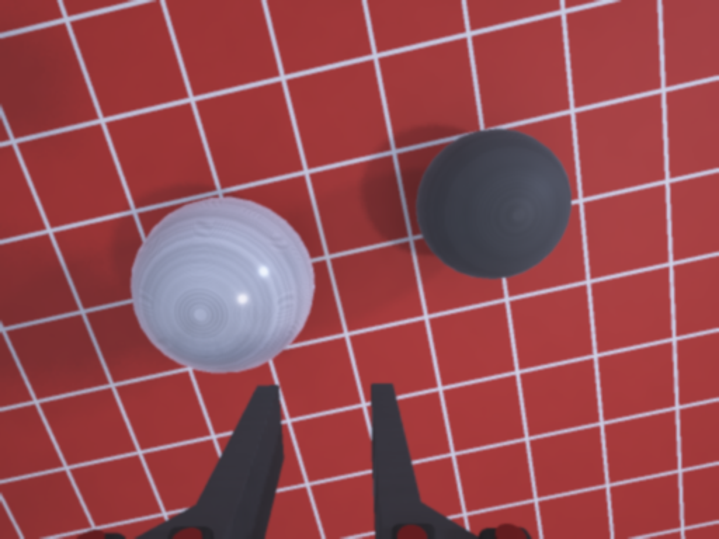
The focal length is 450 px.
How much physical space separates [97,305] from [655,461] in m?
0.250

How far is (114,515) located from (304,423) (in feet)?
0.324

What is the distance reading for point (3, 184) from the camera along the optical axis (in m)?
0.165

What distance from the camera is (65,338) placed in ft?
0.593

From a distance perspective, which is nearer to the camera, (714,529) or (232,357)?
(232,357)

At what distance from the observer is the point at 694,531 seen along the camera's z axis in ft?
0.701

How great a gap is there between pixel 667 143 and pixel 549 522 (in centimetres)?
17.4

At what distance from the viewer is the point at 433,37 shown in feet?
0.512

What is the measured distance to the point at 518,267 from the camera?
135 mm

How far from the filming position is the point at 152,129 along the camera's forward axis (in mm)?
162

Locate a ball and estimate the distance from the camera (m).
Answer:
[222,285], 0.120 m

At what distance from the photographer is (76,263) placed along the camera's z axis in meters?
0.173

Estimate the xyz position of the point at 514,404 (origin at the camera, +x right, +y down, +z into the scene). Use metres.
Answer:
(0.067, 0.059, 0.194)

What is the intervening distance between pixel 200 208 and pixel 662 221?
6.72 inches

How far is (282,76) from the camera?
0.158 m

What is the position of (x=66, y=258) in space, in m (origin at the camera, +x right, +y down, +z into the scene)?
(-0.113, -0.004, 0.173)

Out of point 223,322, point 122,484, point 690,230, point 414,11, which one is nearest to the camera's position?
point 223,322

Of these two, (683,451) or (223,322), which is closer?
(223,322)
